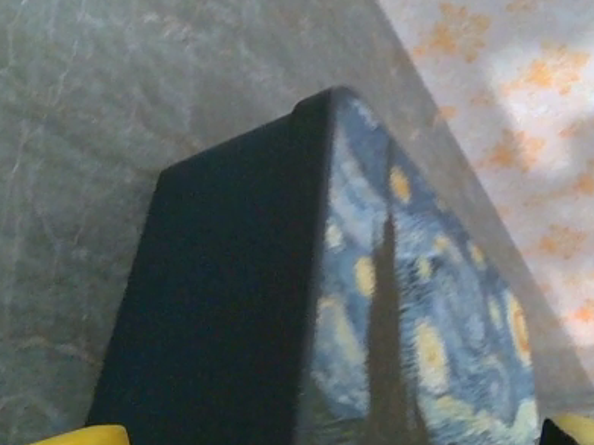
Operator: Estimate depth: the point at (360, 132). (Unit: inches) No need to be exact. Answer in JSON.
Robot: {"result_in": 7}
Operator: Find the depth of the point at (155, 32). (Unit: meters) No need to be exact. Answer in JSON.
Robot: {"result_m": 0.23}
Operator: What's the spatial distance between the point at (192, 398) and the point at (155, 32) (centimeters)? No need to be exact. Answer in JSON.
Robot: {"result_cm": 15}
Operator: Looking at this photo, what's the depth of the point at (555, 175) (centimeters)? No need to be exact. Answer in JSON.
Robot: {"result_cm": 59}
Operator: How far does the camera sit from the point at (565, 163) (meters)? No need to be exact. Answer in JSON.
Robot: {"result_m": 0.58}
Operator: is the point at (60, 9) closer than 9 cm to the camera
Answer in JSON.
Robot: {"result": false}
